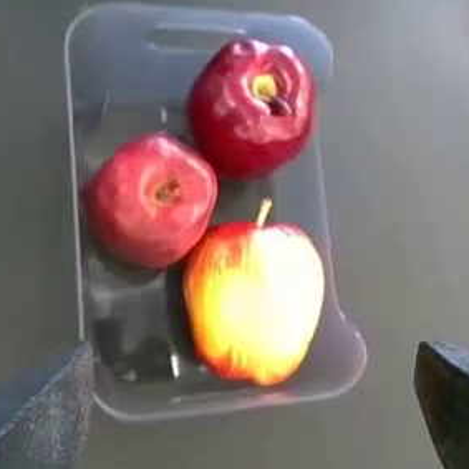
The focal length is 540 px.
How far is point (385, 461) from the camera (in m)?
0.362
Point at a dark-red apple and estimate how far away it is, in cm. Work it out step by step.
Pixel: (251, 100)
Endpoints: (211, 58), (292, 156)
Apparent size = √((292 − 211)² + (156 − 58)²) = 127 px
Actual size ≈ 6.5 cm
Depth = focal length × actual size ÷ apparent size = 540 × 6.5 ÷ 127 = 27.6 cm
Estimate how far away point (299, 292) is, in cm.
27.2
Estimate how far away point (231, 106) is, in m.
0.271
